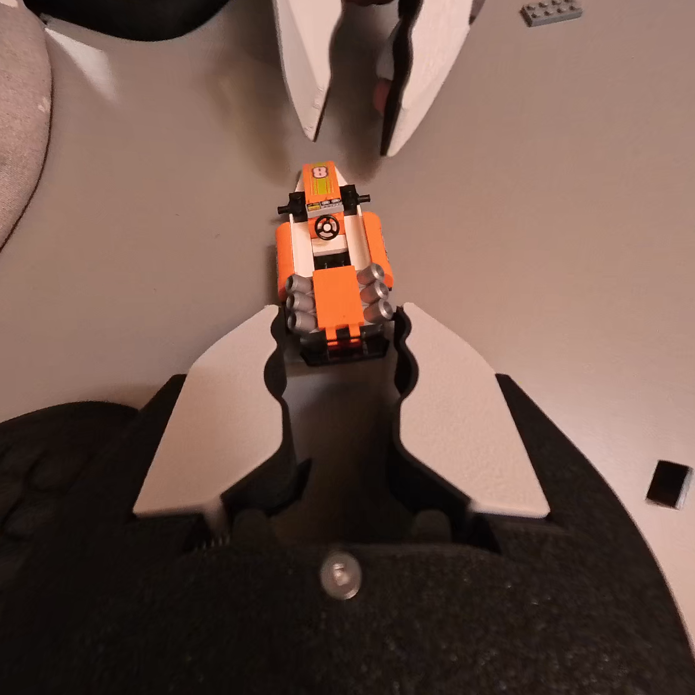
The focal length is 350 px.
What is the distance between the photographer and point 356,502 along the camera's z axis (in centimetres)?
13.6

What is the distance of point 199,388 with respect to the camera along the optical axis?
8.8 cm

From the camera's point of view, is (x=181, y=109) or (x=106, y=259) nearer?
(x=106, y=259)

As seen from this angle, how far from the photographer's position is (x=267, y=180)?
0.592ft

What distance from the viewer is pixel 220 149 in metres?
0.187

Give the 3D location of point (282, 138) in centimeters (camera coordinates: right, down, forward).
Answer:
(-3.7, -11.8, 18.8)

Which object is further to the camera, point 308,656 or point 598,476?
point 598,476

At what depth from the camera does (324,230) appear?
0.483 feet

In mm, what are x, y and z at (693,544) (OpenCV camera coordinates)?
(122, 69, 129)

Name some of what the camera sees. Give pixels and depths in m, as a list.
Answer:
- grey plate (551, 10): 0.203 m
- black tile (668, 483): 0.130 m

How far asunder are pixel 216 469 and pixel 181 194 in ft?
0.544

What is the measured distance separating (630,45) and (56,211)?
1.115 ft

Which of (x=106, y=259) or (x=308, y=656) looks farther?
(x=106, y=259)

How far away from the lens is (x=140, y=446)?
73mm

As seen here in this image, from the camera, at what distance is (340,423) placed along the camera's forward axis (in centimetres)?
14.4

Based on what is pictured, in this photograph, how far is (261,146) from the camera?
187 mm

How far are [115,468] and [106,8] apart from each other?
0.296m

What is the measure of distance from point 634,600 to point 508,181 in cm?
17.8
